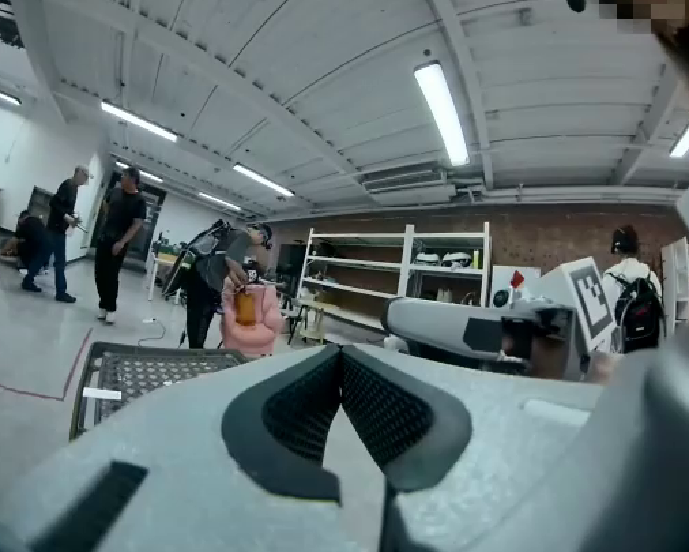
Input: Give me the range from the camera to pixel (390, 60). Answer in a sentence.
Output: I'd say 1.17 m.
Input: Between pixel (332, 194) and pixel (436, 87), what's the distance? Tell me briefly.
Output: Roughly 3.41 m in a straight line.
Input: What distance separates pixel (294, 157) from the camera? Tell me briefly.
Output: 3.04 m.
